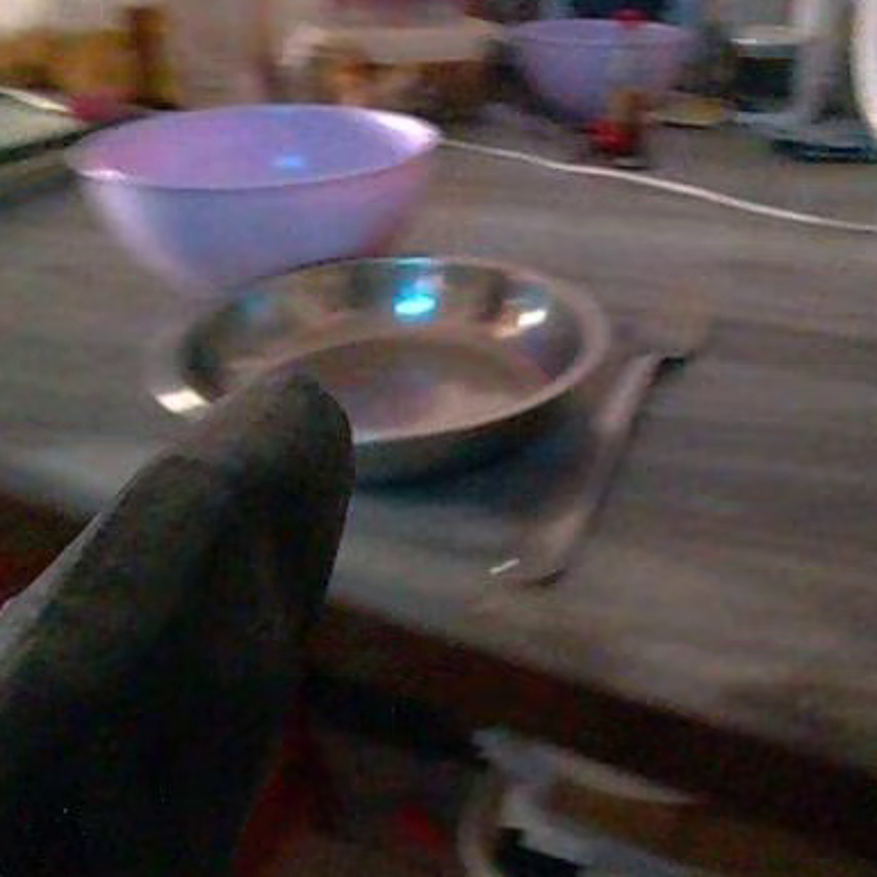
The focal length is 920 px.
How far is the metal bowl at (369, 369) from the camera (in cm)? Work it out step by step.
Real span ≈ 13.5 cm
Edge pixels: (156, 369), (595, 369)
Span in pixels = 595 − 156 = 439 px
Distance from the camera = focal length × real span ÷ span in pixels = 920 × 13.5 ÷ 439 = 28.3 cm
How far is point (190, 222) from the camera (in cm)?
32.4
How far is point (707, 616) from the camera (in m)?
0.21
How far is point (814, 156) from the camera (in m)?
0.58
